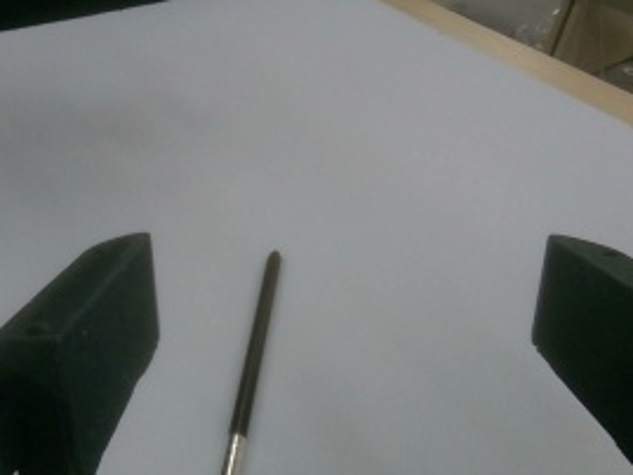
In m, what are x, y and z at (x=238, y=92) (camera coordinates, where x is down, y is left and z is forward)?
(-0.111, 0.060, 0.389)

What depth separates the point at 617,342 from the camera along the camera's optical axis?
7.8 centimetres

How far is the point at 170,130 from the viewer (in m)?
0.349

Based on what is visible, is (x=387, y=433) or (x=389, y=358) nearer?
(x=387, y=433)

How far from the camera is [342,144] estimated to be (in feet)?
1.153

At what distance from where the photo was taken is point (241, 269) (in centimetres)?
26.8

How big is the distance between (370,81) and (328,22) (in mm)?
113

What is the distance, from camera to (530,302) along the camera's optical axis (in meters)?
0.266

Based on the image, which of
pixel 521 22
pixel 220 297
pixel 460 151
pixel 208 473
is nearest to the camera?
pixel 208 473

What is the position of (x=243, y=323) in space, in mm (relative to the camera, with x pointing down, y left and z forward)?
(41, 35, 245)

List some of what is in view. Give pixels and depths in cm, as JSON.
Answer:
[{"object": "pen", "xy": [255, 351], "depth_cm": 23.2}]

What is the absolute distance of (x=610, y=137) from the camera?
0.379 meters

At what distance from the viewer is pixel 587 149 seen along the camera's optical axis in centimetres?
36.6

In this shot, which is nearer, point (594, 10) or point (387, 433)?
point (387, 433)

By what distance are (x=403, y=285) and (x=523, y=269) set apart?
0.227 ft

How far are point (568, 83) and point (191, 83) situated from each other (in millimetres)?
338

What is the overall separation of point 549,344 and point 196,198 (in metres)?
0.242

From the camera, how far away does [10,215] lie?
0.282 metres
